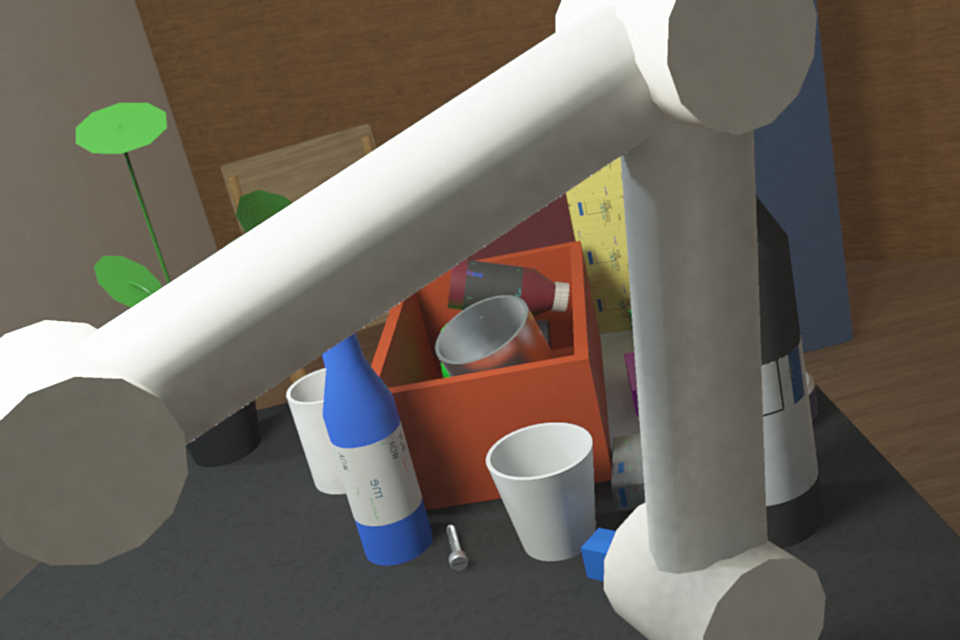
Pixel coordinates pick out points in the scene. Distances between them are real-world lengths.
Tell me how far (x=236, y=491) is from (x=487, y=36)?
9.844ft

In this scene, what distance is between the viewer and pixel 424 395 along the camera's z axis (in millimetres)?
974

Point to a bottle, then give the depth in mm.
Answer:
(373, 458), 917 mm

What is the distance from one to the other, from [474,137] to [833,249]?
2.713 metres

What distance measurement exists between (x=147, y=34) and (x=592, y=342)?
3974 mm

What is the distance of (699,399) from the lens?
0.582 metres

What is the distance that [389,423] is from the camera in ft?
3.015

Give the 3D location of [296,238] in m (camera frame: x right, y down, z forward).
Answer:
(-0.082, -0.036, 0.506)

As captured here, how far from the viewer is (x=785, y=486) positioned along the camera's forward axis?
2.753 feet

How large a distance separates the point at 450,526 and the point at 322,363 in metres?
2.947

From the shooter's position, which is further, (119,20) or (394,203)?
(119,20)

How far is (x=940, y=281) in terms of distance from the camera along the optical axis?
3379 millimetres

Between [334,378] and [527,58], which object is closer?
[527,58]

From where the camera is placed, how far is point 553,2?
3.736m

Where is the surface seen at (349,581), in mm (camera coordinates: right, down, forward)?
(-109, 219, 948)

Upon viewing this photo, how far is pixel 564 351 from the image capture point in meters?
1.257

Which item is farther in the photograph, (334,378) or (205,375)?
(334,378)

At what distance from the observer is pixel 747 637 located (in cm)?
61.2
